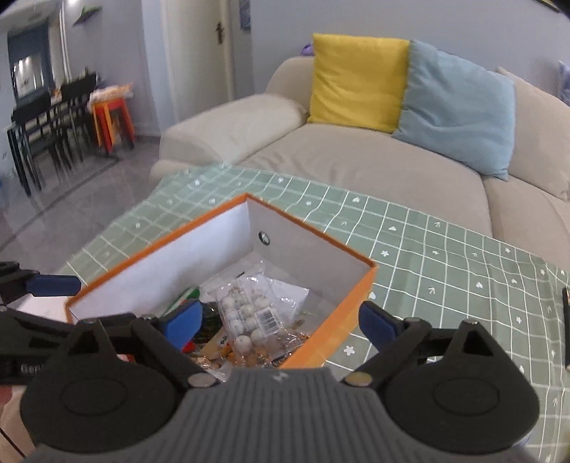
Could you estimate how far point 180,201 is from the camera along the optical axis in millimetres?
581

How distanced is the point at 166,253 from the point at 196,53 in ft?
8.20

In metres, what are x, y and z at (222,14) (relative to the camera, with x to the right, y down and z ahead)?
(-0.607, -2.299, 1.953)

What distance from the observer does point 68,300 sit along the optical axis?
22.9cm

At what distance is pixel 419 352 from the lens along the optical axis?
72 mm

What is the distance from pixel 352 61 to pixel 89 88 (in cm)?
252.7

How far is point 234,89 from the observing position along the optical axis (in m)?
2.56

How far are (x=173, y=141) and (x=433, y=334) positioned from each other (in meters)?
0.88

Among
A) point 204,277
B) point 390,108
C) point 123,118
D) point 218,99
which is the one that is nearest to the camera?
point 204,277

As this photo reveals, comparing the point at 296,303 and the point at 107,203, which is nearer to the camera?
the point at 296,303

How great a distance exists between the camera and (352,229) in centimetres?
49.3

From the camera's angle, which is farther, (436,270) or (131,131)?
(131,131)

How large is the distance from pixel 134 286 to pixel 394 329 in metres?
0.31

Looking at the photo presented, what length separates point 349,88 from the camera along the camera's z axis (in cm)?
87.2

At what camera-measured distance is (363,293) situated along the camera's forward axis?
27.3cm

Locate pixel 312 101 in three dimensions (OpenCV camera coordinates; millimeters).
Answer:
(123, -563, 981)

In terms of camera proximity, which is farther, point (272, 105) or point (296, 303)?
point (272, 105)

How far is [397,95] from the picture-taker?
0.80 metres

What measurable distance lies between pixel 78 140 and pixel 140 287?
9.886 ft

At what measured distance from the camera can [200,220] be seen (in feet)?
1.10

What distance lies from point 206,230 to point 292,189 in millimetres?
304

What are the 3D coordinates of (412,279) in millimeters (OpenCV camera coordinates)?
(212, 64, 394)

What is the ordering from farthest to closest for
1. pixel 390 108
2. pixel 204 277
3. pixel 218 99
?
1. pixel 218 99
2. pixel 390 108
3. pixel 204 277
